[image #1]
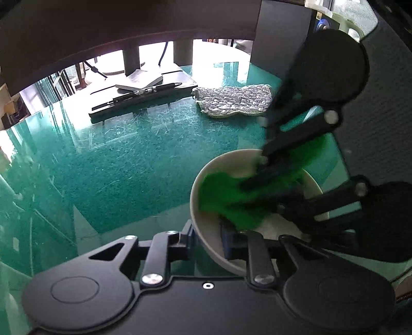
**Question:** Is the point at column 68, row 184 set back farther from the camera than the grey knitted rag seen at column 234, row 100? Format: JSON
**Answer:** {"answer": false}

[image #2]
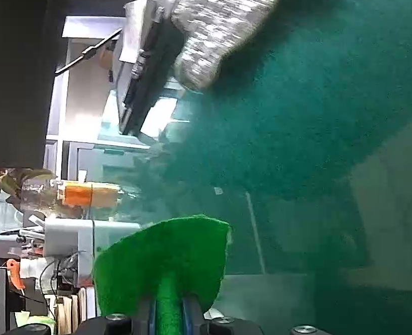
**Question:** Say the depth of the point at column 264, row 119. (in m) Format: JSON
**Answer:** {"answer_m": 0.200}

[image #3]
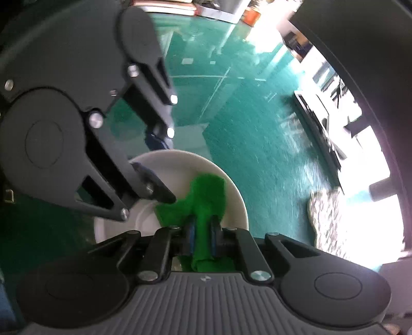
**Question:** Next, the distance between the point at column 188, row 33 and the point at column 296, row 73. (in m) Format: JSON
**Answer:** {"answer_m": 0.276}

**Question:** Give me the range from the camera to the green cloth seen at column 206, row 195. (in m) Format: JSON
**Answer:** {"answer_m": 0.147}

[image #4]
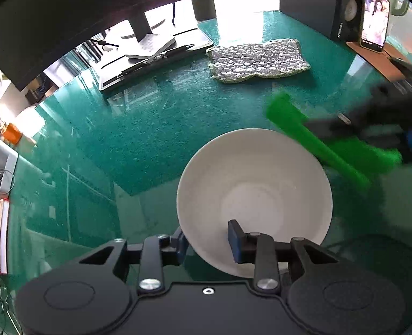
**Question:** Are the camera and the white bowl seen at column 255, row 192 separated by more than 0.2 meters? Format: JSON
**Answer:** {"answer": false}

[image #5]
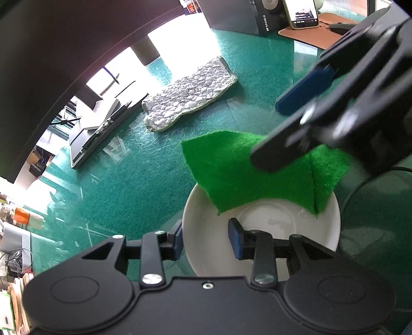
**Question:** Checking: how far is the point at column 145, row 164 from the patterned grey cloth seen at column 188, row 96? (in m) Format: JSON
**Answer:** {"answer_m": 0.127}

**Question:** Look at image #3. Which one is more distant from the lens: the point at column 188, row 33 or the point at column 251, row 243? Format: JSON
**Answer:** {"answer": "point at column 188, row 33"}

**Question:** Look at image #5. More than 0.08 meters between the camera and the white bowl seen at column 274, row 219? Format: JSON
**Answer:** {"answer": true}

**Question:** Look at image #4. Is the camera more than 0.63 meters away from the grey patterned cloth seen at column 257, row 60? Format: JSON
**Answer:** {"answer": false}

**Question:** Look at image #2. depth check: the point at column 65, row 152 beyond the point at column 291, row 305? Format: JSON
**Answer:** {"answer": true}

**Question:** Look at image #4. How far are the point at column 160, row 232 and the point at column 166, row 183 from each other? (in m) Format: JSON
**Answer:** {"answer_m": 0.052}

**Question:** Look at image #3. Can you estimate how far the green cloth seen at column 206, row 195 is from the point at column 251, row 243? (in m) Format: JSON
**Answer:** {"answer_m": 0.070}

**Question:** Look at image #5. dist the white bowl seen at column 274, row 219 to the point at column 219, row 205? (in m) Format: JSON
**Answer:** {"answer_m": 0.046}

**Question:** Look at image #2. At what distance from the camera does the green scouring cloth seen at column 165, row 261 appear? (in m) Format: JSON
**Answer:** {"answer_m": 0.147}

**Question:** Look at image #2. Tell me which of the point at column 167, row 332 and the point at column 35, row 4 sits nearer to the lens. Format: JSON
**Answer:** {"answer": "point at column 167, row 332"}

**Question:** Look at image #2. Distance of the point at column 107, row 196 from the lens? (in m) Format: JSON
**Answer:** {"answer_m": 0.577}

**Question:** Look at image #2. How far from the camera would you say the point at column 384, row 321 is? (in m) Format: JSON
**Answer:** {"answer_m": 0.112}

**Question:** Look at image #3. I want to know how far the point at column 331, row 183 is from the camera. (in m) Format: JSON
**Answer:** {"answer_m": 0.284}

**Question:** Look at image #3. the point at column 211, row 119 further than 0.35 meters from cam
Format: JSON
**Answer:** {"answer": false}

